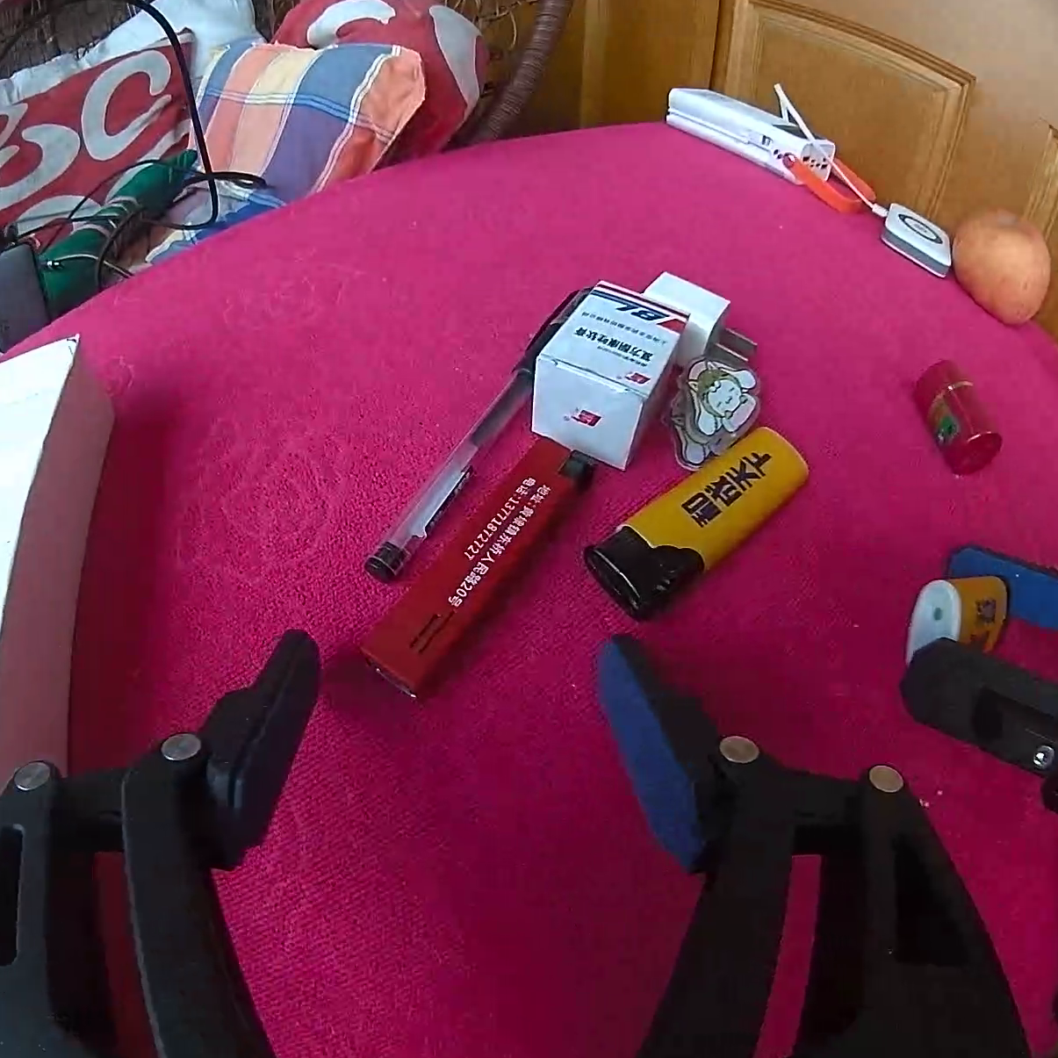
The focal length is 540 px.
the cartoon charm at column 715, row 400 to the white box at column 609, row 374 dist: 1.7 inches
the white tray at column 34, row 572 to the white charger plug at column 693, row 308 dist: 8.4 inches
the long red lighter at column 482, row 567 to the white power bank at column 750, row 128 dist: 17.2 inches
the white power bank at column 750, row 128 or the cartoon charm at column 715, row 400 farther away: the white power bank
